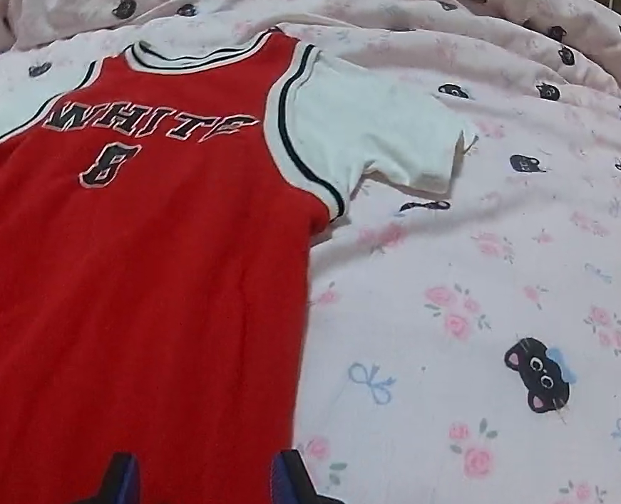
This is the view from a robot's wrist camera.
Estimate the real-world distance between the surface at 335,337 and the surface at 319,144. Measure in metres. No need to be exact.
0.14 m
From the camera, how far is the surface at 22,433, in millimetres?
127 mm
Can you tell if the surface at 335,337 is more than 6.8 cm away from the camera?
yep
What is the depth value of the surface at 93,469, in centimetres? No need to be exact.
12 cm
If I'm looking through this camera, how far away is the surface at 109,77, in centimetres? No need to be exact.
37 cm
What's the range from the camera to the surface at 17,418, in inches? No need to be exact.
5 in
